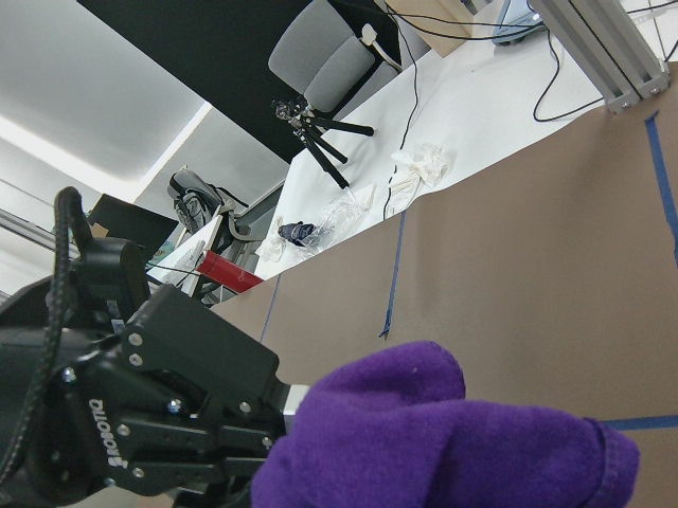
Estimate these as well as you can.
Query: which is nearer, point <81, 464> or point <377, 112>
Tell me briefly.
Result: Looking at point <81, 464> and point <377, 112>, the camera sits closer to point <81, 464>.
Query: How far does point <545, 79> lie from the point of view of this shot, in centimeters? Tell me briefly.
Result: The camera is separated from point <545, 79> by 91.7cm.
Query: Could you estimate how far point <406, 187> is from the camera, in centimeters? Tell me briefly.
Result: Point <406, 187> sits 109.2cm from the camera.
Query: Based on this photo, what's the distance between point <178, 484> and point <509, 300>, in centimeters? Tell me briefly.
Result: Measured point to point, point <178, 484> and point <509, 300> are 45.9cm apart.
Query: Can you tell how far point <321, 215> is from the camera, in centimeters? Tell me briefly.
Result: The estimated depth of point <321, 215> from the camera is 133.8cm.
